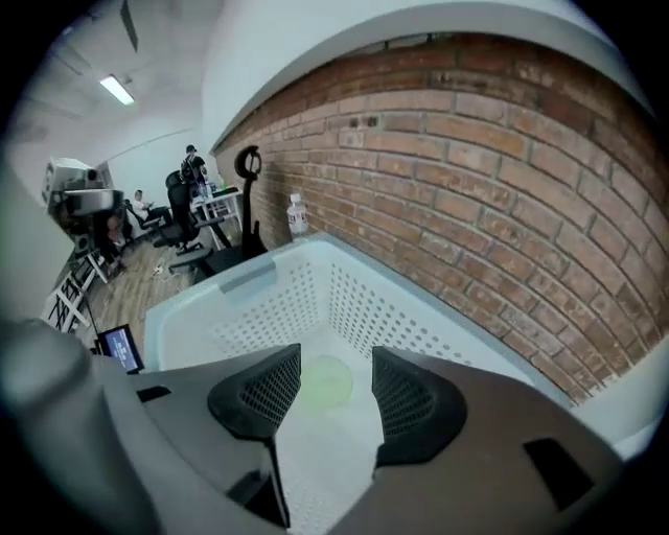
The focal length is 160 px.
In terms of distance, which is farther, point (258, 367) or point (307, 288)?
point (307, 288)

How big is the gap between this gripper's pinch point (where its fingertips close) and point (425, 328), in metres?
0.126

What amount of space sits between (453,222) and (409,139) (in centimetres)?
24.3

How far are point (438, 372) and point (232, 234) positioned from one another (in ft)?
9.472

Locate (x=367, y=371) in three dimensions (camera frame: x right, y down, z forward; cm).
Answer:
(6.8, 20.5, 28.4)

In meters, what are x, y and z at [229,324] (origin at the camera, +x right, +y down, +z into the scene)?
(-0.153, 0.079, 0.199)

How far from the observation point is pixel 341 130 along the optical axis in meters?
0.439

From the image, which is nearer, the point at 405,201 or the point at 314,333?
the point at 314,333

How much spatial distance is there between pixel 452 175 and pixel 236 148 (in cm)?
202.8

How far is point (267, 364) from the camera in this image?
6.8 centimetres

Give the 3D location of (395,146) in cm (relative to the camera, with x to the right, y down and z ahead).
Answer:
(17.0, -34.1, 35.0)

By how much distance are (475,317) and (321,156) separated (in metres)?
0.796

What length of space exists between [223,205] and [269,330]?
1967mm

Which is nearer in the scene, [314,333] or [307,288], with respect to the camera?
[307,288]

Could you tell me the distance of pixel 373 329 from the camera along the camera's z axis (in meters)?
0.237

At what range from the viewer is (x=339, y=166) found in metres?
0.525

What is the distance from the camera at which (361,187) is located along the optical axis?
501mm

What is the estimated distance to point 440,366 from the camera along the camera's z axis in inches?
2.40

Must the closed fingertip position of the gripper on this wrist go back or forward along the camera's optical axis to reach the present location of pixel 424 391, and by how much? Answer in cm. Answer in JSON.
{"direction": "back", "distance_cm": 5.7}

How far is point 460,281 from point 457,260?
0.209ft

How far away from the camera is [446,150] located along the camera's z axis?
266 mm

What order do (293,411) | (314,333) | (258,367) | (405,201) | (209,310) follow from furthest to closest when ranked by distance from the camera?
(405,201), (314,333), (293,411), (209,310), (258,367)

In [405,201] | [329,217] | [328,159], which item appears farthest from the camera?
[329,217]

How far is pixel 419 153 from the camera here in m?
0.315

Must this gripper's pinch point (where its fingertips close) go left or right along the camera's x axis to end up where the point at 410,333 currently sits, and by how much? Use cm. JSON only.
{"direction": "right", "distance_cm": 10.4}

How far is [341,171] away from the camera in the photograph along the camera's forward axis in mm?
529

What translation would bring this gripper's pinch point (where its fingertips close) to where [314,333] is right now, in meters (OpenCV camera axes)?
(-0.039, 0.093, 0.241)
